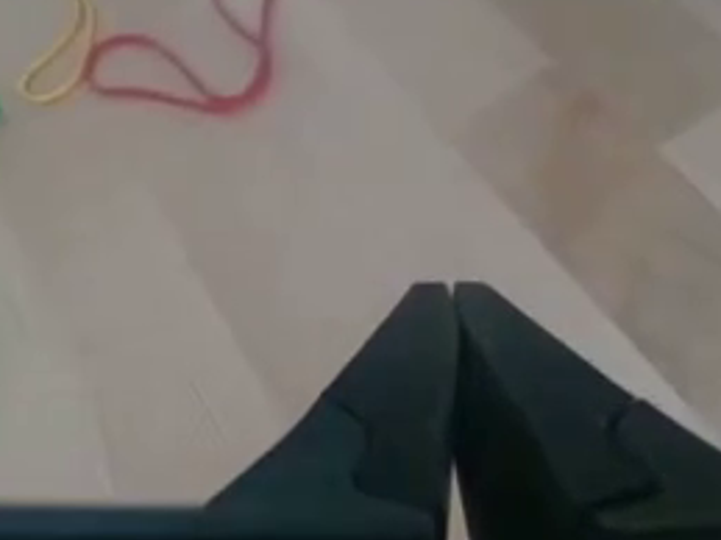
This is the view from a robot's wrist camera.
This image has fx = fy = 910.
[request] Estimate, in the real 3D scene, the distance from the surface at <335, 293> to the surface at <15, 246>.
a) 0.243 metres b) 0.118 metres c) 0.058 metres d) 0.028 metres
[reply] b)
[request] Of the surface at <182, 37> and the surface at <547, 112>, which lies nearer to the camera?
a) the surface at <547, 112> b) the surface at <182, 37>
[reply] a)
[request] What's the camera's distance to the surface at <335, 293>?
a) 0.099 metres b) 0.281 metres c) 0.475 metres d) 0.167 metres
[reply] b)
